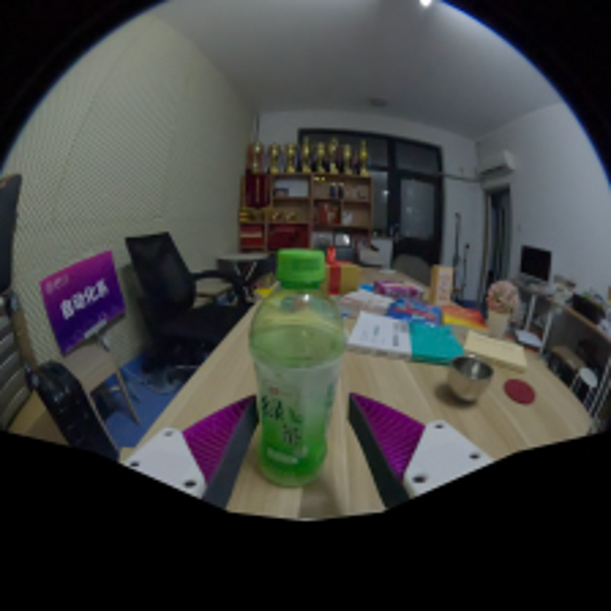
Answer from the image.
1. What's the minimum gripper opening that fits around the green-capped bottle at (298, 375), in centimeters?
5.5 centimeters
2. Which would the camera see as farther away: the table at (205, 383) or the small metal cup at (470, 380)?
the table
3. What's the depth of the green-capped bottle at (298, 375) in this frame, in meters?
0.141 meters
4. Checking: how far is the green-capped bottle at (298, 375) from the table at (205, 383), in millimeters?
264 millimeters
